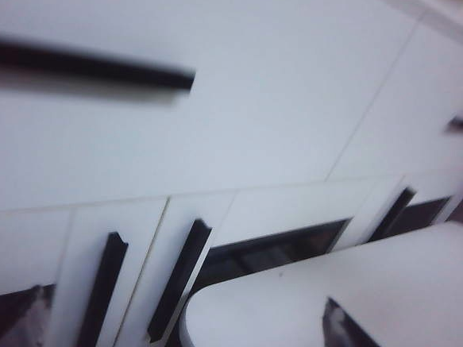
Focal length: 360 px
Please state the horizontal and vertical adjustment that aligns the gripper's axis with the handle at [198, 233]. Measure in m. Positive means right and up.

(-0.006, -0.121)

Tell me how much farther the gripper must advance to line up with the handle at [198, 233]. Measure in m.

0.166

